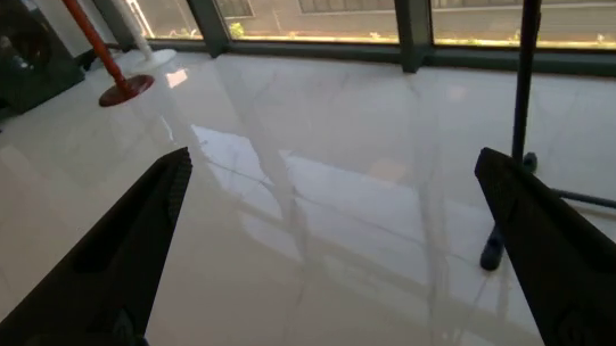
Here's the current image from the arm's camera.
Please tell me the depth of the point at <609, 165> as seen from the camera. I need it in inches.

Around 39.4 in.

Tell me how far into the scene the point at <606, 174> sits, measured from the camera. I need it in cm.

Around 98.1 cm.

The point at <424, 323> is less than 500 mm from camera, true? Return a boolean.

False

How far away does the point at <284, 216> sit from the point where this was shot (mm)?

Around 1136 mm.

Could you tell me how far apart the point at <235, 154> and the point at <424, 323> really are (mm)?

Around 941 mm.

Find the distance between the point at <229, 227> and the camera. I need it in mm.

Around 1134 mm.

